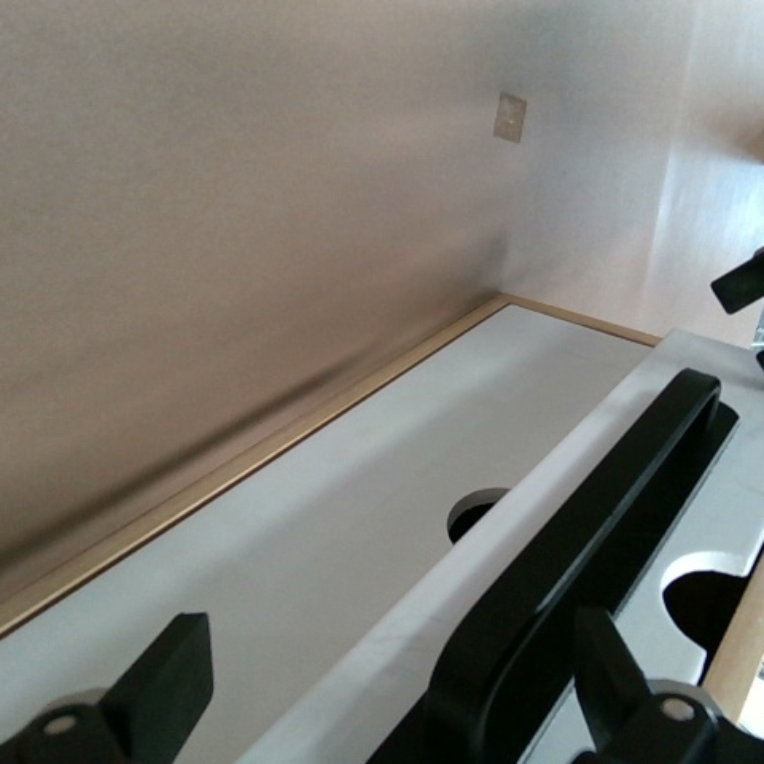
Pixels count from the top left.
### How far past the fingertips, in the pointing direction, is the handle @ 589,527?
Approx. 2.6 cm.

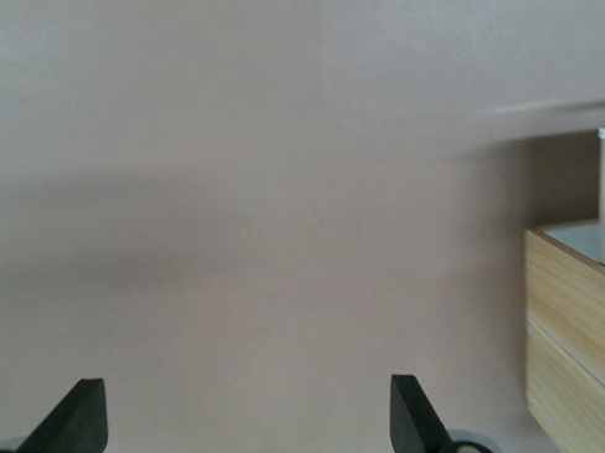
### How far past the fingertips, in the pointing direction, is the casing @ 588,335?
Approx. 30.3 cm.

